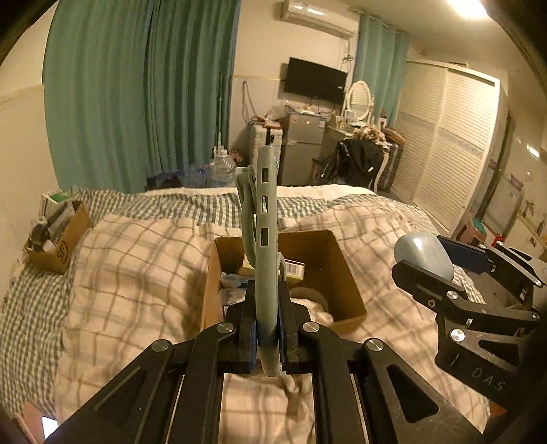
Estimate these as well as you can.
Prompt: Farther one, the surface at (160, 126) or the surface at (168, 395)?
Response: The surface at (160, 126).

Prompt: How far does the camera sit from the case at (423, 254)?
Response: About 11 centimeters.

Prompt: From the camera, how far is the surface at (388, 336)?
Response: About 25 centimeters.

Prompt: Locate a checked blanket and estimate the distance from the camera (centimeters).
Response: (136, 273), 31 centimeters

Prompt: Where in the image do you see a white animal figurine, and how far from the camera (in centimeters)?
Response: There isn't a white animal figurine in this view.

